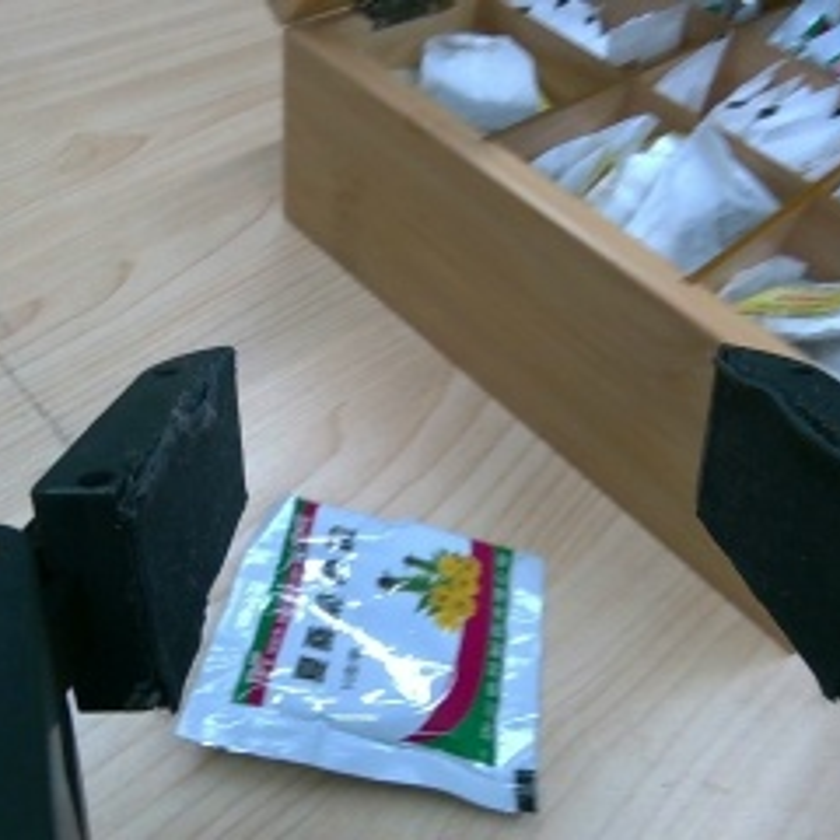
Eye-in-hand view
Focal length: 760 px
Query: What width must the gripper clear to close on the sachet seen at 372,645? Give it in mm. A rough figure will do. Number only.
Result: 82
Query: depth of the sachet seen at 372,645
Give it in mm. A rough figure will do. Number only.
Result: 187
